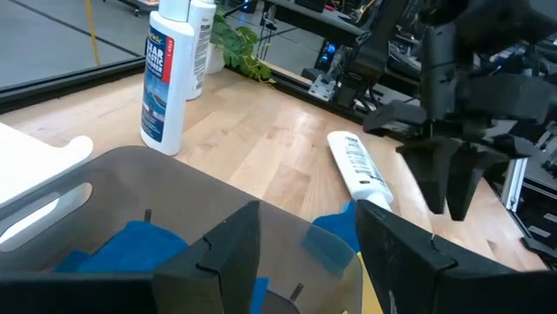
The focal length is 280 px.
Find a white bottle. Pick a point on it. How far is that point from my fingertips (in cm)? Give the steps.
Where the fingertips would meet: pixel (306, 209), depth ≈ 11.0 cm
White bottle: pixel (169, 56), depth ≈ 27.9 cm
Ahead = object depth − fingertip depth = 27.9 − 11.0 = 16.9 cm
Right of the fingertips ≈ -12.1 cm
Down from the fingertips ≈ -12.2 cm
Total distance = √(ahead² + right² + down²) = √(16.9² + (-12.1)² + (-12.2)²) = 24.1 cm
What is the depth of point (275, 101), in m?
0.59
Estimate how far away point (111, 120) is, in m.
0.37
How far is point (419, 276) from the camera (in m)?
0.07
